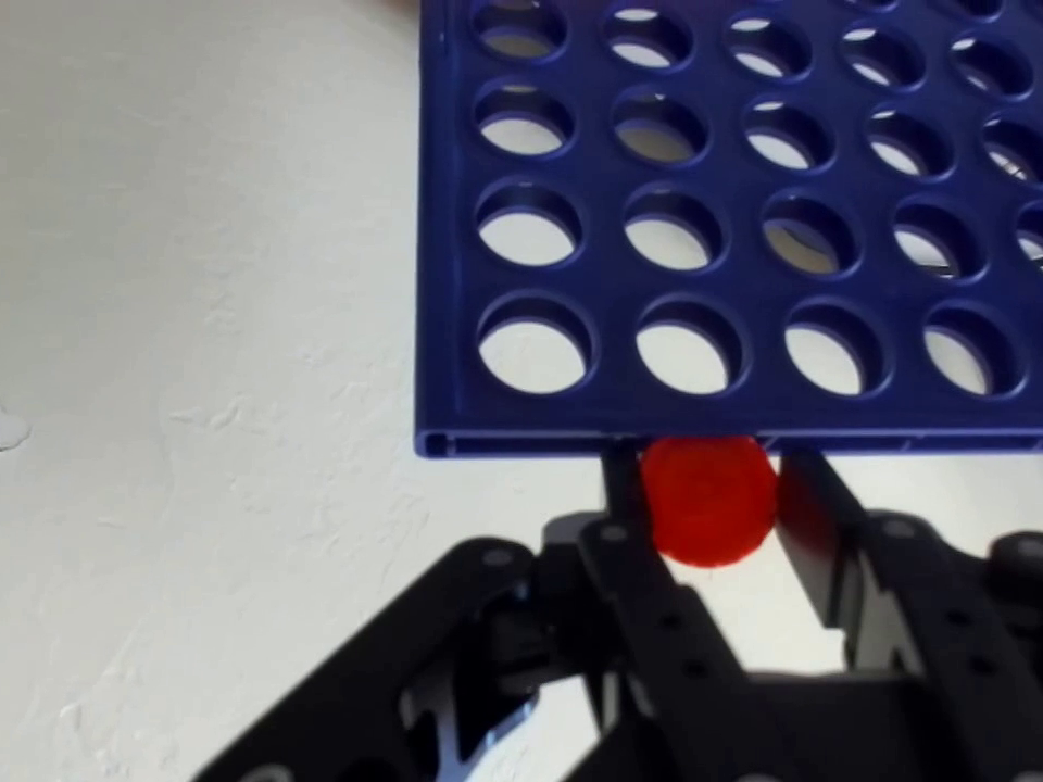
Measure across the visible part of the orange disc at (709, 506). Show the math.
Real size ≈ 2.6 cm
Endpoints: (708, 439), (710, 566)
Apparent size = sqrt((710 - 708)^2 + (566 - 439)^2) = 127 px
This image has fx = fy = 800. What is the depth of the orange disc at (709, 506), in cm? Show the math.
Depth = focal length * real size / apparent size = 800 * 2.6 / 127 = 16.4 cm
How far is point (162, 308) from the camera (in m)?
0.24
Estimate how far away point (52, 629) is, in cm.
19.7
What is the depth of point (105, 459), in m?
0.22
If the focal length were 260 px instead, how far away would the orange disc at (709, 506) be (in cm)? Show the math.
Depth = focal length * real size / apparent size = 260 * 2.6 / 127 = 5.3 cm
